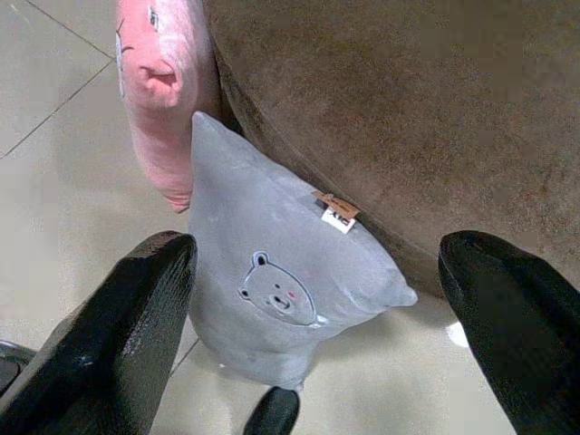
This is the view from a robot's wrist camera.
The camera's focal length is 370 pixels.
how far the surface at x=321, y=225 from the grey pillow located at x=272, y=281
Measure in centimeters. 7.1 cm
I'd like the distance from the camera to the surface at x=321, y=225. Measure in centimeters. 33.1 cm, roughly.
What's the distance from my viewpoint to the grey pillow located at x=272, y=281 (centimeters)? Approximately 34.4 cm.
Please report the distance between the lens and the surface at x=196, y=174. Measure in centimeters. The depth is 39.2 cm.
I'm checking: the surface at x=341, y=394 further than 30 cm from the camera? yes
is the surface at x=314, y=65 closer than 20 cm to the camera no
